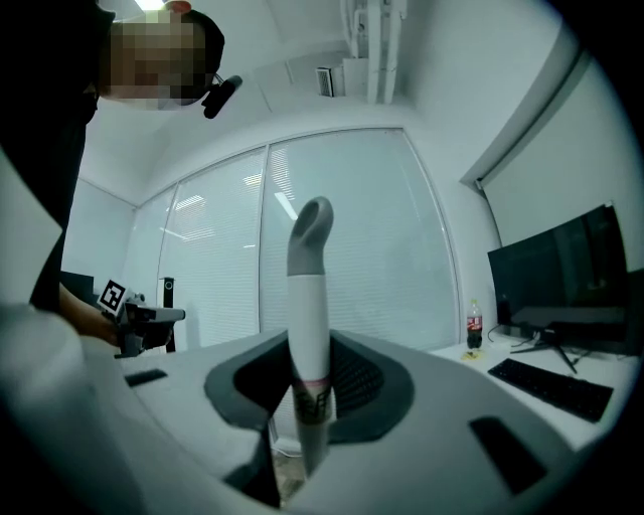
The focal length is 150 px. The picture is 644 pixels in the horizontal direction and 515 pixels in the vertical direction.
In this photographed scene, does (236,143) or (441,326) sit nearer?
(441,326)

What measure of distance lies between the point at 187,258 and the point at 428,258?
1689 millimetres

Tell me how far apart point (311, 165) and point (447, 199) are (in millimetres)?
947

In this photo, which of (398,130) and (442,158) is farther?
(398,130)

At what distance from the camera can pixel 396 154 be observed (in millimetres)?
902

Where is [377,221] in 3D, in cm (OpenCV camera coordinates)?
(35.3, -20.9, 83.4)

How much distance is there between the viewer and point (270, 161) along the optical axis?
106.3cm

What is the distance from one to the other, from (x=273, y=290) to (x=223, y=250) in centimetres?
46.8

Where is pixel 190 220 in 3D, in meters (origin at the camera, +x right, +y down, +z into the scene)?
(-1.103, -0.325, 1.088)

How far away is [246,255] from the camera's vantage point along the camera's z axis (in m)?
0.92

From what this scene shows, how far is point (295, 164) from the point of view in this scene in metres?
1.02

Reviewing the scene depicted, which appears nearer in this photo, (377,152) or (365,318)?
(365,318)

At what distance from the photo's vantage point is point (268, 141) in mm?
1102

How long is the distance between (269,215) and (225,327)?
786 millimetres

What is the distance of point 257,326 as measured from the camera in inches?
31.89

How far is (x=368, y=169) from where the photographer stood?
912mm

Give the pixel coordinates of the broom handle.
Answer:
(308, 331)

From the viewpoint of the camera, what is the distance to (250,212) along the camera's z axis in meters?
0.98
